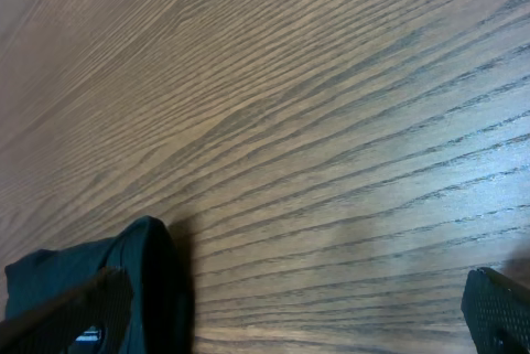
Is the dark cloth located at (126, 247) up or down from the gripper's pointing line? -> The gripper should go down.
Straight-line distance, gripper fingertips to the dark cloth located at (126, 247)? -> 14.4 cm away.
